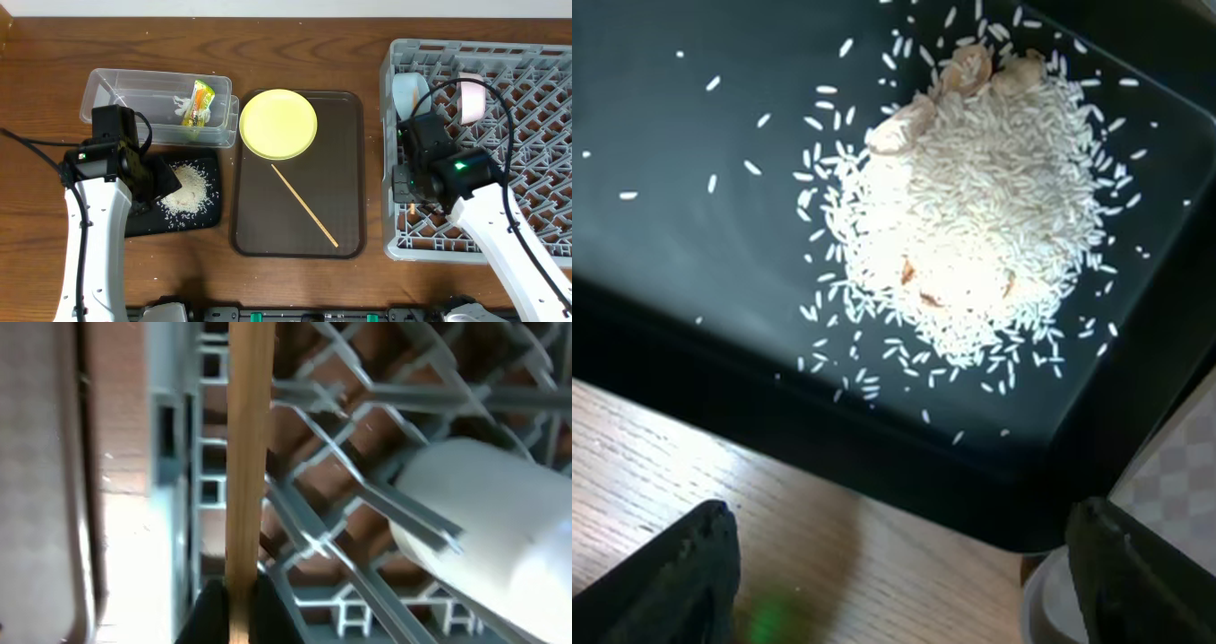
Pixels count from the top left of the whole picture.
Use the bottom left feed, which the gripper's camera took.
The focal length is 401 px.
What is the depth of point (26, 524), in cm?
22.8
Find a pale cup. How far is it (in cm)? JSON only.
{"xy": [505, 541], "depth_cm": 14.5}
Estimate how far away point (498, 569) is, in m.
0.146
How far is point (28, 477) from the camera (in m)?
0.223
